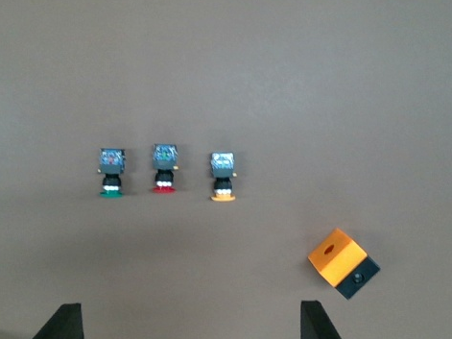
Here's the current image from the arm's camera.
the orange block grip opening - 0.071 m.
